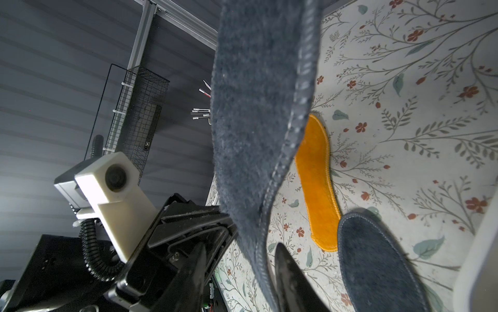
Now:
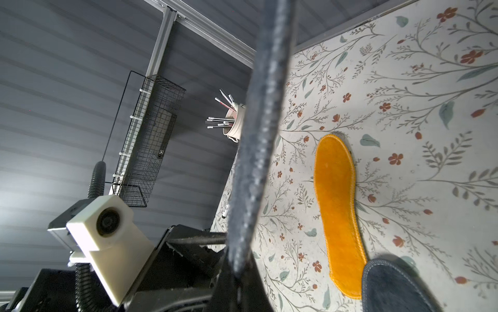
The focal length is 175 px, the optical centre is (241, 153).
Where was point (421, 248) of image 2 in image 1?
[382, 197]
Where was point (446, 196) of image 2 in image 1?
[400, 151]
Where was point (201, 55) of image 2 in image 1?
[183, 49]
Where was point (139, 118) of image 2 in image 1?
[122, 112]
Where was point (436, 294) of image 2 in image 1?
[394, 231]
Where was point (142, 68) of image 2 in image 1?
[124, 62]
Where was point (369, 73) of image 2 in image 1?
[338, 56]
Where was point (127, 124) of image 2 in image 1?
[110, 119]
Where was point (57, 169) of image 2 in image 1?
[36, 167]
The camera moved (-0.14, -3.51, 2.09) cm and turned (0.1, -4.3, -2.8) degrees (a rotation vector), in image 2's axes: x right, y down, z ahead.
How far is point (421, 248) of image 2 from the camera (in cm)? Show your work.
Match in image 1: (382, 197)
Lens distortion: small, but non-square pixels can throw off triangulation
Estimated depth ≈ 19.8 cm
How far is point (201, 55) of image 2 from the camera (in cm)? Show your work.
Match in image 1: (183, 49)
Lens distortion: small, but non-square pixels can throw off triangulation
Estimated depth ≈ 67.3 cm
